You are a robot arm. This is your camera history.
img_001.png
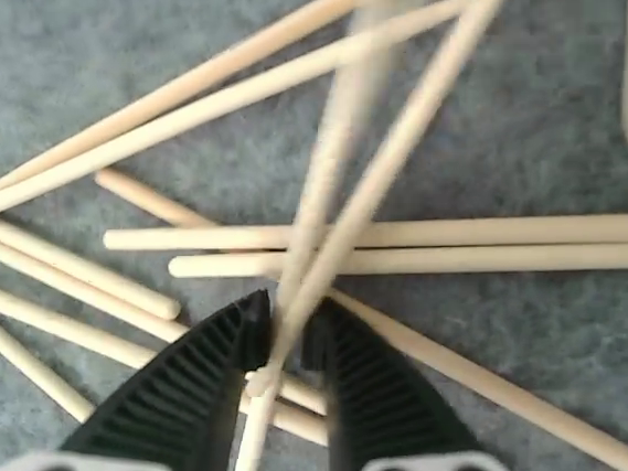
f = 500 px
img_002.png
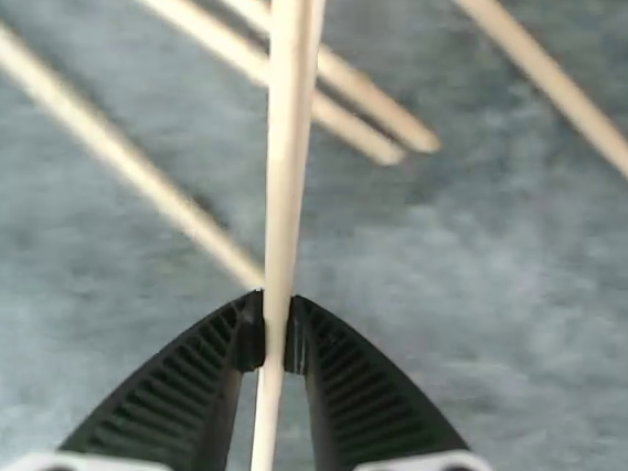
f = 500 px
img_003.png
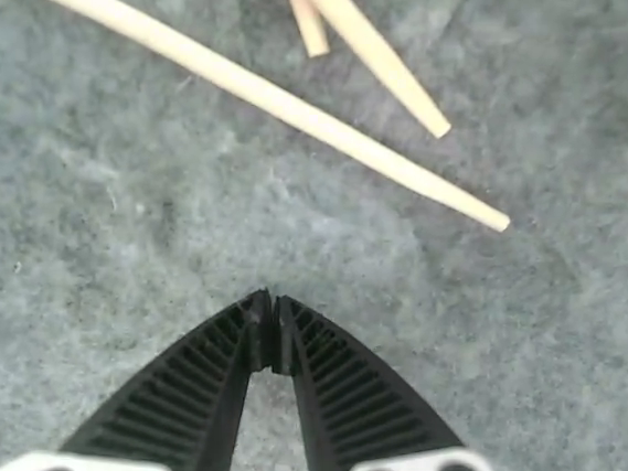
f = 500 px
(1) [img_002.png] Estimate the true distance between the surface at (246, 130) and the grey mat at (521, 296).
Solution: Around 0.10 m
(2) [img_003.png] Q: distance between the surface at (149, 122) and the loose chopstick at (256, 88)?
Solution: Around 0.03 m
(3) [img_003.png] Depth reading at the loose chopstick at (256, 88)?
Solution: Around 0.12 m
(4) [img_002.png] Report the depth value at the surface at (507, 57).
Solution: Around 0.13 m
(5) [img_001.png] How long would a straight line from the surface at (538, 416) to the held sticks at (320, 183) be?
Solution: Around 0.08 m
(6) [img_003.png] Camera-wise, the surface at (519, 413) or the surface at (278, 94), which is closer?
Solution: The surface at (278, 94)
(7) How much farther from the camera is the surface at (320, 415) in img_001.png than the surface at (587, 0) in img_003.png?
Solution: 0.03 m
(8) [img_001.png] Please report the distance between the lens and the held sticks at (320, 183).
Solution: Around 0.14 m
